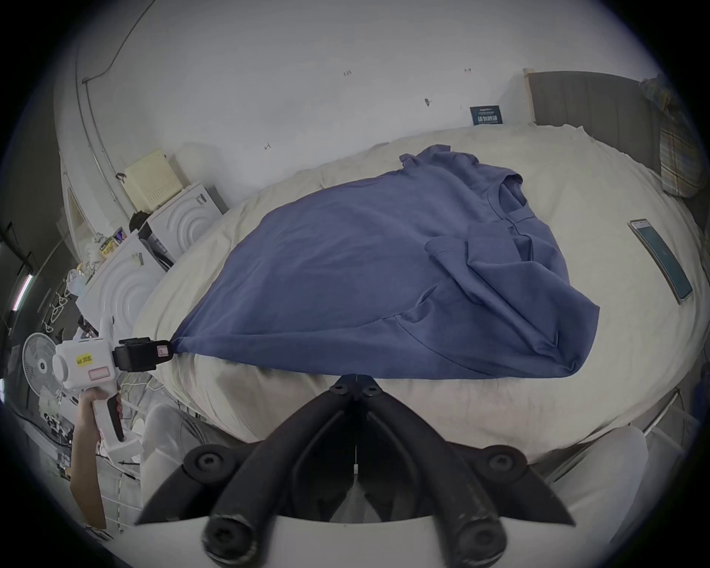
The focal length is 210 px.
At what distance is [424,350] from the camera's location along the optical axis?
0.161 m

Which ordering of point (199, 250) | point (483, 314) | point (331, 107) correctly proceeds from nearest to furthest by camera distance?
point (483, 314)
point (199, 250)
point (331, 107)

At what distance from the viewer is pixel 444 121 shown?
82.0 cm

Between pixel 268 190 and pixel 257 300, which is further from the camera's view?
pixel 268 190

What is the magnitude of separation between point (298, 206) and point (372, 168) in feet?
0.846

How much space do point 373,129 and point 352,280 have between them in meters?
1.080

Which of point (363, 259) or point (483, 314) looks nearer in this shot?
point (483, 314)

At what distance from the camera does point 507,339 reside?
0.135 meters

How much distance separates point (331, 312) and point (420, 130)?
1.135 metres

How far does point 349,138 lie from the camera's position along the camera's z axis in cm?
99.7

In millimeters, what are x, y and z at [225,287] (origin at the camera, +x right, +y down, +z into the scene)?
(-258, 6, 368)

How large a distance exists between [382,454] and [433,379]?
9.9cm

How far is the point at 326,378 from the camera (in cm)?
18.4

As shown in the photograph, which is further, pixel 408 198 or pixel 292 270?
pixel 408 198

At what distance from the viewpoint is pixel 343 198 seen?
45.1 centimetres

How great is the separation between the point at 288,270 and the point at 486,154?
1.776 feet

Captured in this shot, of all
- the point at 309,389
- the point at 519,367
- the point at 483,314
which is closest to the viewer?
the point at 519,367

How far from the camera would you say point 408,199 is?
1.143 feet

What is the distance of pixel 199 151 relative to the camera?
1105mm

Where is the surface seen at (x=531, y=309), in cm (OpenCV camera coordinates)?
(13.9, 2.0, 12.7)

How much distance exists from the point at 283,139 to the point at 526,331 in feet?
4.655

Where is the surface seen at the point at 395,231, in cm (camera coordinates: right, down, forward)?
(5.7, -7.6, 29.0)

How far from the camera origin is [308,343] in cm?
19.8
